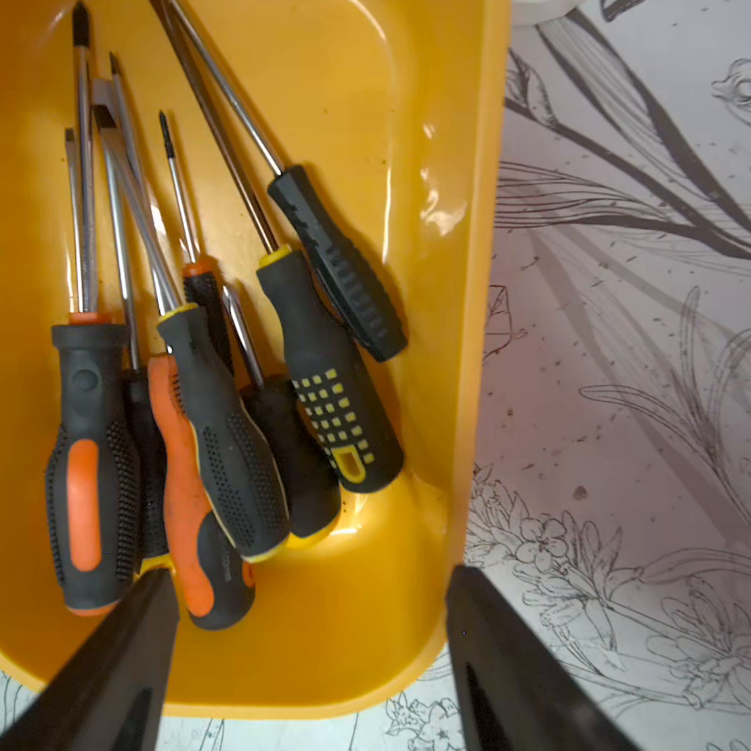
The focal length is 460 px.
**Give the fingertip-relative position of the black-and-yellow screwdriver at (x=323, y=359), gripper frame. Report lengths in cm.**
It's 0.3 cm right, 1.3 cm up and 7.2 cm forward.

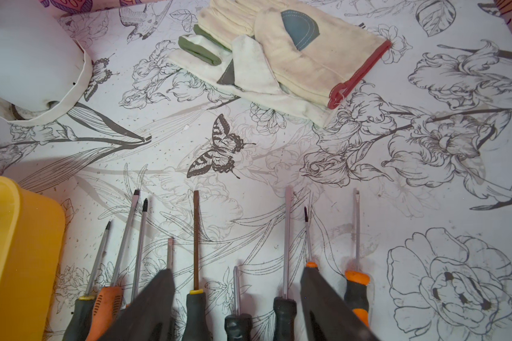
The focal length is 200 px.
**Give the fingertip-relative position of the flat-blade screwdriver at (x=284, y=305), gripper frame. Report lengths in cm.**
It's 4.1 cm right, 9.3 cm down and 4.6 cm forward.

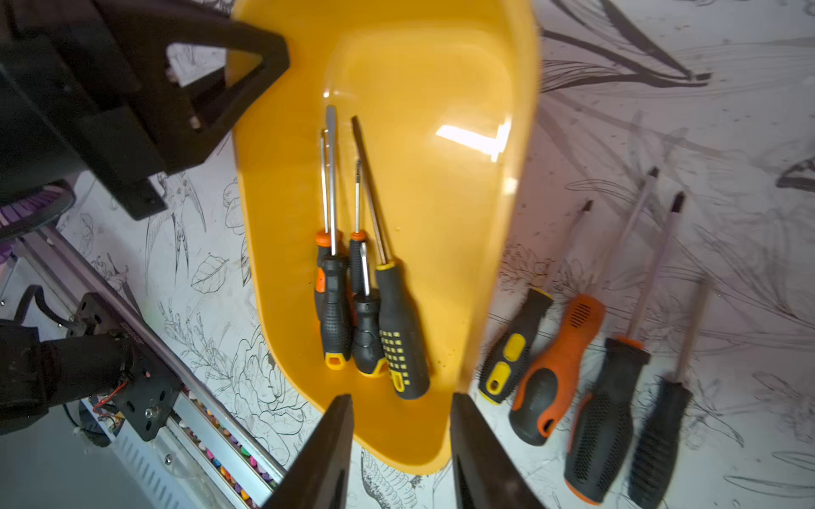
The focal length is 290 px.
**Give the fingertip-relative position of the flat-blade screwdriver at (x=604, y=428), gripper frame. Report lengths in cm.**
It's 12.4 cm right, 8.3 cm down and 5.0 cm forward.

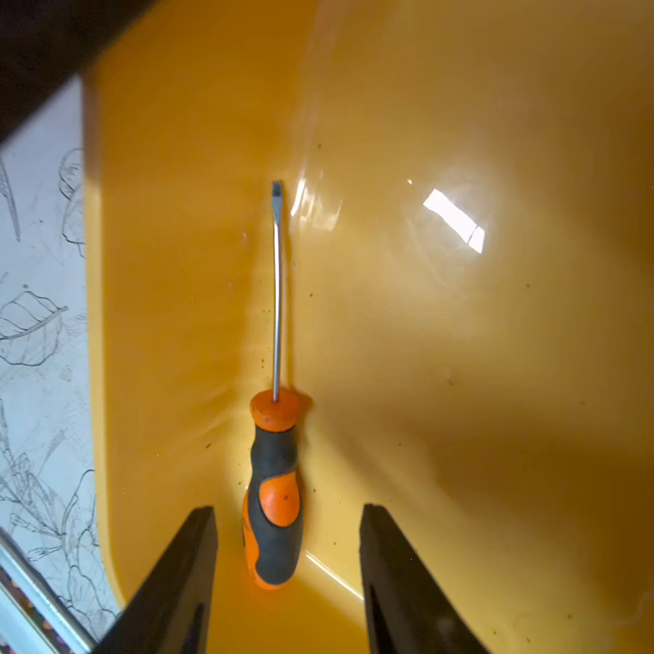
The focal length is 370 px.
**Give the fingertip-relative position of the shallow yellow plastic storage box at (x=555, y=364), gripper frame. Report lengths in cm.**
It's 7.6 cm right, 3.1 cm up and 2.7 cm forward.

